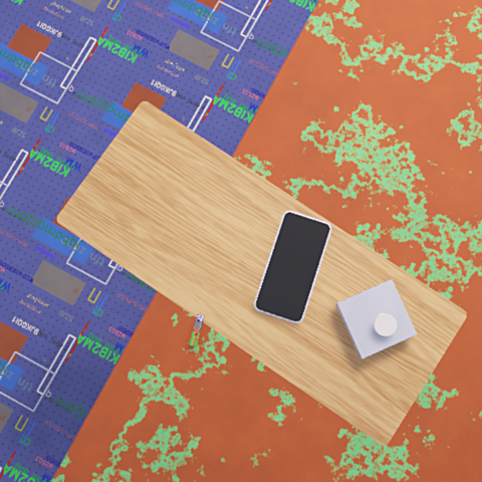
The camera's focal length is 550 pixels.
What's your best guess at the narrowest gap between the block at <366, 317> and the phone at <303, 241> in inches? 1.4
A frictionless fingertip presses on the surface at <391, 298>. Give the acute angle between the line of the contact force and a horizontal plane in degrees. 90
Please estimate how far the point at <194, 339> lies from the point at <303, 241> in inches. 8.1
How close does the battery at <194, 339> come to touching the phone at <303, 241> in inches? 2.8
